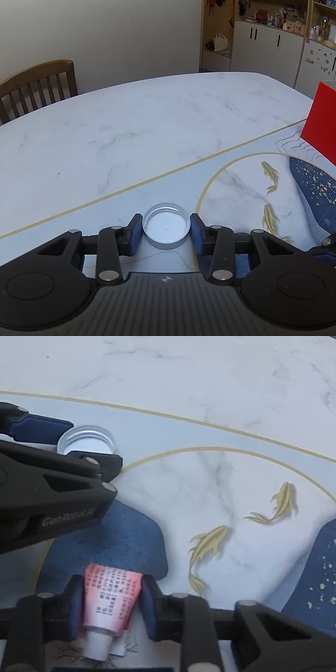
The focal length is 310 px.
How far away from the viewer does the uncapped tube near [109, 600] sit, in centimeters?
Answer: 12.9 centimetres
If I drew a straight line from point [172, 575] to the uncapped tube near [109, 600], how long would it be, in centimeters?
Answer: 5.9 centimetres
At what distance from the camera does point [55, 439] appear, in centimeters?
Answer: 20.1 centimetres
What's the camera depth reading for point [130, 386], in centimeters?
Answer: 26.6 centimetres
